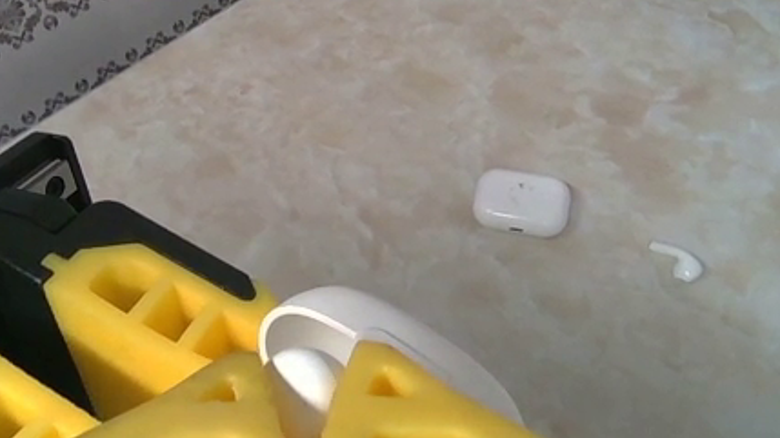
[INFO] max dimension of the shut case: 5.9 cm.
